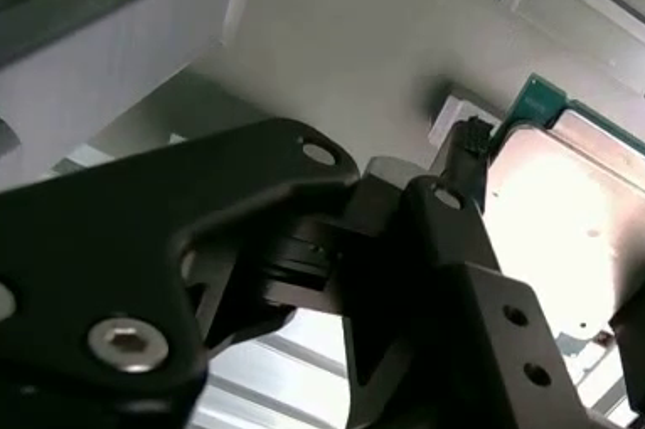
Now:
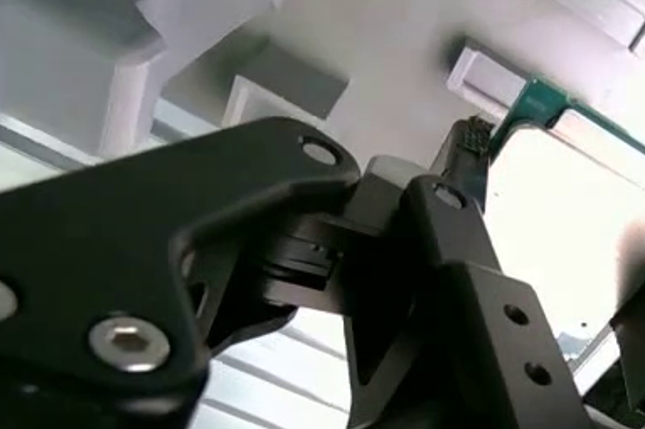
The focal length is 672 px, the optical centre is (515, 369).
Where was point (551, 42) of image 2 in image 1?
hidden
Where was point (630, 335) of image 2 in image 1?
on the gripper
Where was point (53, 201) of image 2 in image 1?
on the gripper
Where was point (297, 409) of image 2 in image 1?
out of view
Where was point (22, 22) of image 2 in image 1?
out of view
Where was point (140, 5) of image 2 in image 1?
out of view
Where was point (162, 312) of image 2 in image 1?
on the gripper
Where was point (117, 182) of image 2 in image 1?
on the gripper
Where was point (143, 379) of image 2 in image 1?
on the gripper
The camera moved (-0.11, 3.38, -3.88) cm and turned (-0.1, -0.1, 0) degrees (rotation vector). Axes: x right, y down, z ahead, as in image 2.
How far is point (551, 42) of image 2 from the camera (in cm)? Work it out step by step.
Match in image 1: hidden, so can't triangulate
Depth by eye ≈ 24.8 cm
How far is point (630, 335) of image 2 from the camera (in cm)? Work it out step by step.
Match in image 1: it moves with the camera, so can't triangulate
Depth by eye ≈ 15.6 cm
